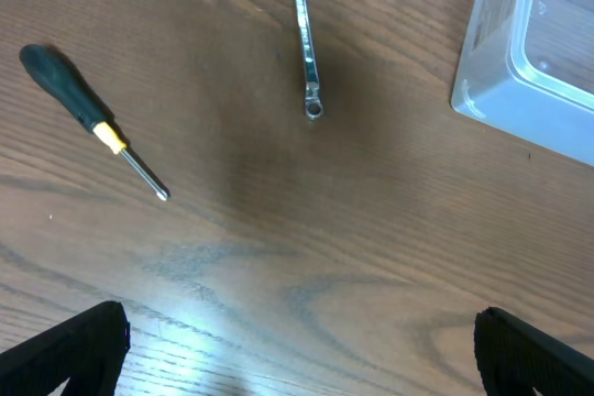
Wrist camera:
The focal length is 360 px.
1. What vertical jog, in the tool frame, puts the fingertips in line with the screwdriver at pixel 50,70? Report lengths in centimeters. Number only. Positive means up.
4.2
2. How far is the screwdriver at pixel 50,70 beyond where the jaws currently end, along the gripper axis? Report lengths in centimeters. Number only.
20.1
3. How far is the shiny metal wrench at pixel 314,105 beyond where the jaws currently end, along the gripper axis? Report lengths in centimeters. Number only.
23.5
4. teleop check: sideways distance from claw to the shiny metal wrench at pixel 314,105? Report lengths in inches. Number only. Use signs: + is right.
0.4
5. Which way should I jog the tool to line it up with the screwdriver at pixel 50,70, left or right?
left
